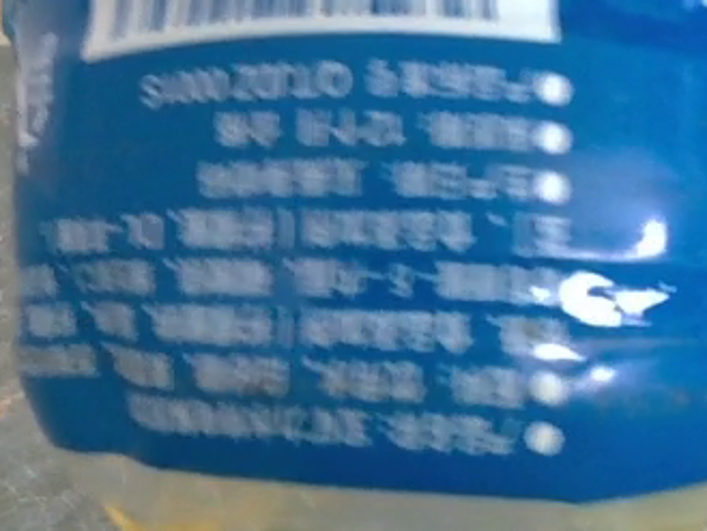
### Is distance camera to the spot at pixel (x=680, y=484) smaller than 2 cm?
No

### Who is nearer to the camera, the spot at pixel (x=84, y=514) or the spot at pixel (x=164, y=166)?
The spot at pixel (x=164, y=166)

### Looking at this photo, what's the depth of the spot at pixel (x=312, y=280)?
5.2 cm

